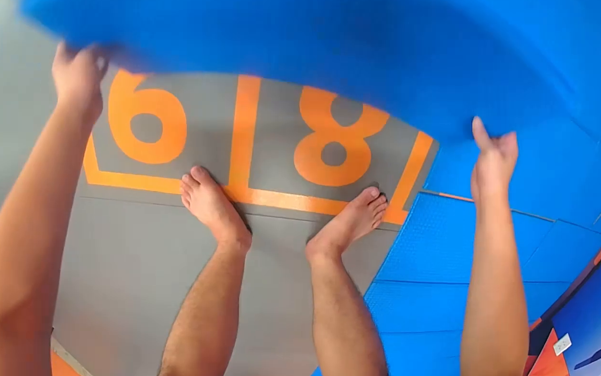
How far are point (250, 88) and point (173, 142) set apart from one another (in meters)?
0.201

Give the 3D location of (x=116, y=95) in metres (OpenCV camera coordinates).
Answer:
(-0.365, -0.202, 0.492)

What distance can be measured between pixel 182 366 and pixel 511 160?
56.8 centimetres

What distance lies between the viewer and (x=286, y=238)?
4.809 ft

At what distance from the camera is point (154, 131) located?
0.552 meters

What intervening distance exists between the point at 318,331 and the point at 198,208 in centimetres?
37.5

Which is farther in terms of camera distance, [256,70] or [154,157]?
[154,157]

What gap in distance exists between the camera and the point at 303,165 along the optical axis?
0.607 meters

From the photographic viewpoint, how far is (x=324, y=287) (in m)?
0.568

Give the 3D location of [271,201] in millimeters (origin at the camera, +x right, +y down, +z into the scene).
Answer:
(-65, 30, 674)

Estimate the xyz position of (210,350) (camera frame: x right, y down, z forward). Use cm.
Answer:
(-14.2, 25.9, 40.5)

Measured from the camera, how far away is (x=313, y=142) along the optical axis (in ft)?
1.907

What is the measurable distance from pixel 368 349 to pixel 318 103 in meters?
0.446

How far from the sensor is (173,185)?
62.9cm

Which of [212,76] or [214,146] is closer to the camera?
[212,76]

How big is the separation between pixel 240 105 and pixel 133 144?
260mm

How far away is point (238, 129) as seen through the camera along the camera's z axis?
22.30 inches

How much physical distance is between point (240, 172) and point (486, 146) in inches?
18.86

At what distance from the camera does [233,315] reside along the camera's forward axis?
50.3 centimetres

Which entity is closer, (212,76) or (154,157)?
(212,76)

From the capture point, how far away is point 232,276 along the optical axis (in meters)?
0.553
